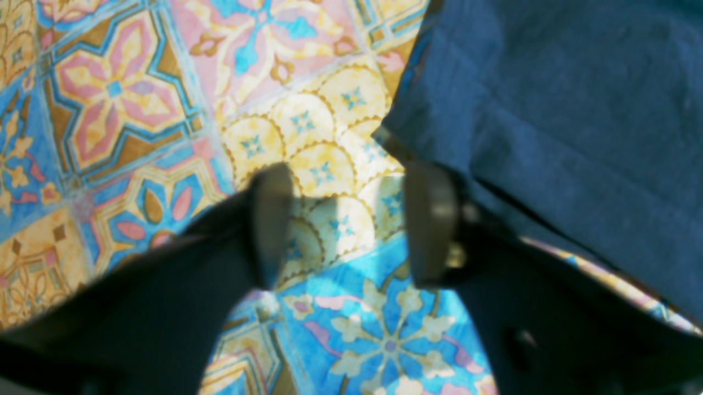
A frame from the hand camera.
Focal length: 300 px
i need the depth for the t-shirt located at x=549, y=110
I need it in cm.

About 14 centimetres from the camera.

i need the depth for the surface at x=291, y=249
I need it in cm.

About 15 centimetres from the camera.

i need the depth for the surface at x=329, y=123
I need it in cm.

About 15 centimetres from the camera.

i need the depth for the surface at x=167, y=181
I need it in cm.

About 16 centimetres from the camera.

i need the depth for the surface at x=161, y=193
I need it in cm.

About 16 centimetres from the camera.

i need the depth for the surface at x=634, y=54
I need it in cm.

About 14 centimetres from the camera.

